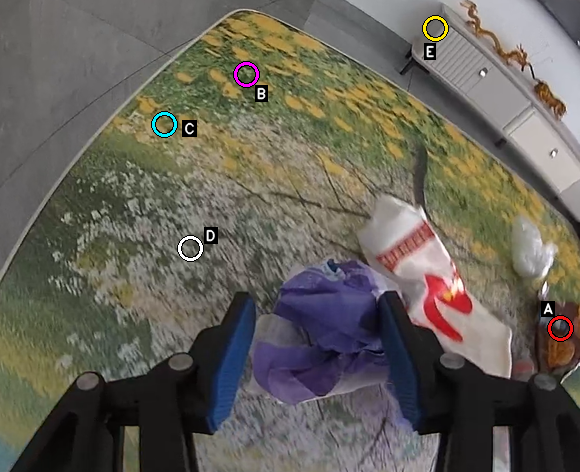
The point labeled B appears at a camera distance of 8 inches.
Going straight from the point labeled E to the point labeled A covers 60 inches.
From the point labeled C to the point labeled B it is 3 inches.
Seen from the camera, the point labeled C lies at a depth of 7 inches.
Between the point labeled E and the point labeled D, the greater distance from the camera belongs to the point labeled E.
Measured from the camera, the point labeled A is 8 inches away.
